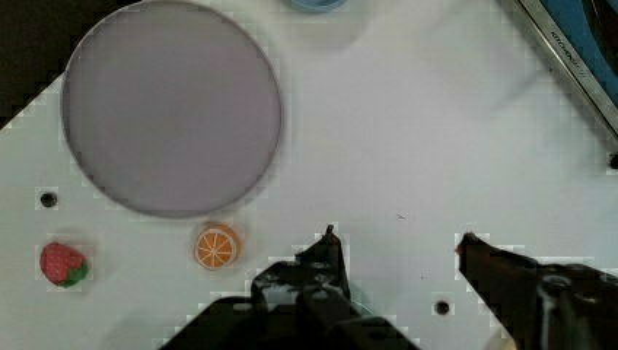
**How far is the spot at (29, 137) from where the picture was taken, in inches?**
21.2 in

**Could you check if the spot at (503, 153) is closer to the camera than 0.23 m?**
no

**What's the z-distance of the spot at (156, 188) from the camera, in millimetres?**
532 mm

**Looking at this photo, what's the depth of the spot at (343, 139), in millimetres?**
535 mm

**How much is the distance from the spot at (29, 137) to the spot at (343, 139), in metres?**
0.375 m

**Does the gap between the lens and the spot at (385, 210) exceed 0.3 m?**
yes

